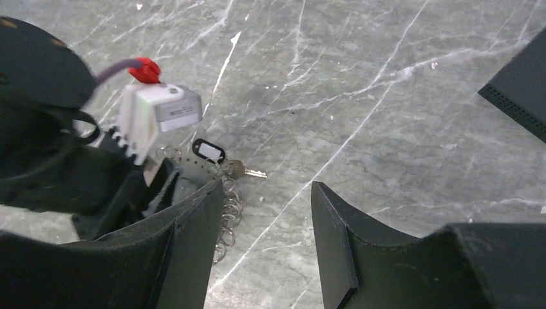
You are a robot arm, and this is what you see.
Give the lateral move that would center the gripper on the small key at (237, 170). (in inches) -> left by 1.8 inches
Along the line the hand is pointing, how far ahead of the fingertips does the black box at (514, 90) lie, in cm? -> 16.2 centimeters
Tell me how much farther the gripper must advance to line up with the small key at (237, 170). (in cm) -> 12.5 centimeters
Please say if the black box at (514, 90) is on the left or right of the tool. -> right
